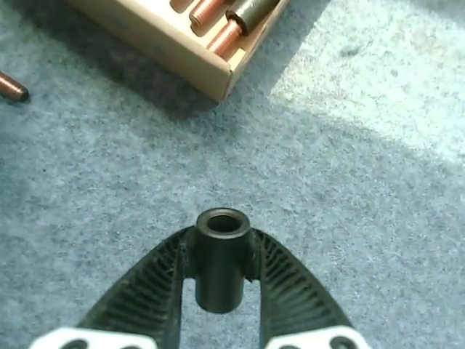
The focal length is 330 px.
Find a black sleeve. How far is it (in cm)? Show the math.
Location: (219, 262)
Endpoints: (185, 260), (259, 260)
Apparent span = 259 − 185 = 74 px
Actual span ≈ 2.4 cm
Depth = focal length × actual span / apparent span = 330 × 2.4 / 74 = 10.7 cm
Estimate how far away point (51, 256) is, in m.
0.178
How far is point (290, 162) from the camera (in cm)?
19.9
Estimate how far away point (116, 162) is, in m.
0.184
